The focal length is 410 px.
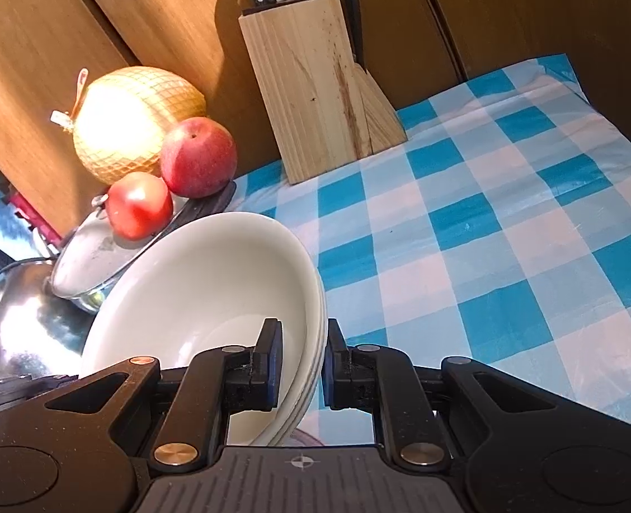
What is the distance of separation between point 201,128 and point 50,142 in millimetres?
374

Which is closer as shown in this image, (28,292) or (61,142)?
(28,292)

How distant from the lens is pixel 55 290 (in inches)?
18.07

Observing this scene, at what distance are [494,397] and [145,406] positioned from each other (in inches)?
2.92

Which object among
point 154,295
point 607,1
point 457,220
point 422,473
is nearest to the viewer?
point 422,473

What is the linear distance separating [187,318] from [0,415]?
0.413ft

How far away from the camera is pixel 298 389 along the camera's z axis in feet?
0.372

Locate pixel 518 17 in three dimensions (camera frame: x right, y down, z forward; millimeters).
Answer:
(269, -307, 434)

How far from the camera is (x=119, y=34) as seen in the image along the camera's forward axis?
1.527 feet

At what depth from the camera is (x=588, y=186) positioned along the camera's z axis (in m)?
0.304

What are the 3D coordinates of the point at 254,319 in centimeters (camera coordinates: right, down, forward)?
(-2.5, 2.6, 17.3)

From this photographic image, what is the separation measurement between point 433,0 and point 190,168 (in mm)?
361

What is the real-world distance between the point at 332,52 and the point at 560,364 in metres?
0.372

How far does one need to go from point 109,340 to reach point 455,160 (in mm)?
373

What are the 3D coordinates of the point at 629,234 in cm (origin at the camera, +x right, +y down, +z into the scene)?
(24.1, -1.3, 25.5)

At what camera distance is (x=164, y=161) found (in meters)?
0.408

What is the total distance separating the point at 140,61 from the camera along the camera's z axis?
0.484 m

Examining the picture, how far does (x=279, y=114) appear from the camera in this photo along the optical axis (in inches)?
18.44

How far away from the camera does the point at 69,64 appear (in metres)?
0.491

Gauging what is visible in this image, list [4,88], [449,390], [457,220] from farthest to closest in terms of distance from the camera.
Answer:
[4,88] → [457,220] → [449,390]

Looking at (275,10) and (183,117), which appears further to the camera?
(183,117)

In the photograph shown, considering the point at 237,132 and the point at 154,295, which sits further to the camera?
the point at 237,132

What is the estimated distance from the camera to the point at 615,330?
21.7cm
